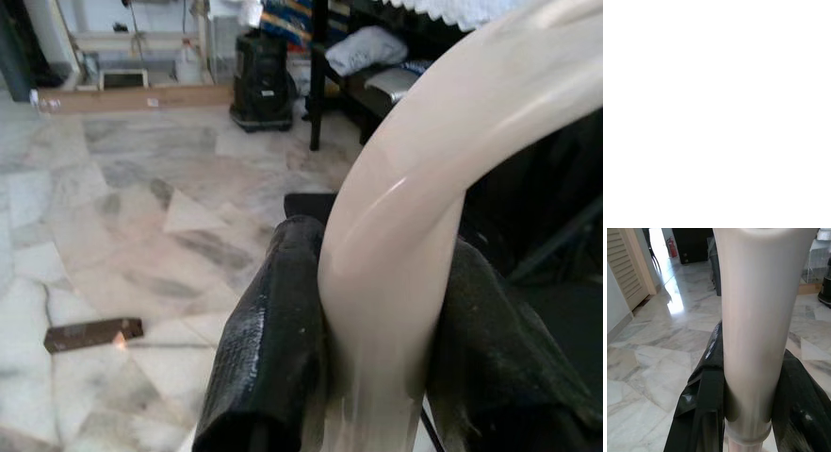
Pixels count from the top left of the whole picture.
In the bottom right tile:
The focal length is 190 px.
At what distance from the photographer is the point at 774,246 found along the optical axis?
2.15 inches

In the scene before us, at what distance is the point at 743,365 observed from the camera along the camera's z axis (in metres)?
0.061

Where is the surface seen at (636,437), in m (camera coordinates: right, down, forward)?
(-0.385, 0.458, 0.924)

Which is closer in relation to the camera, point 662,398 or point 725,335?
point 725,335

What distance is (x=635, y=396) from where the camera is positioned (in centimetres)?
114.0

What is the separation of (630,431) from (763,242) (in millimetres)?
1106

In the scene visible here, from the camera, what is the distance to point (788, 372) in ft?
0.222

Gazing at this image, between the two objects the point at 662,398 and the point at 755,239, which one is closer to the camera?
the point at 755,239

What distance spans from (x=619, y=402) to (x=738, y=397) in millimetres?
1236

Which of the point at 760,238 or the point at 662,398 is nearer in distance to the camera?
the point at 760,238

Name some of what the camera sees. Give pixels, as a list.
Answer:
- cream broom handle (757,321)

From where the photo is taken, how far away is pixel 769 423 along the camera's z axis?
0.284 feet

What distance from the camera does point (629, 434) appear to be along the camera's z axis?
3.105 ft

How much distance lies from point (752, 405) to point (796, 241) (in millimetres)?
57

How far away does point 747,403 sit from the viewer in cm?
7.0

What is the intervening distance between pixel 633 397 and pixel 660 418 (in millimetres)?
255

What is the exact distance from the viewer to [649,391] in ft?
3.775

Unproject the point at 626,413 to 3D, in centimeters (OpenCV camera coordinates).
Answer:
(-49.1, 38.9, 104.9)
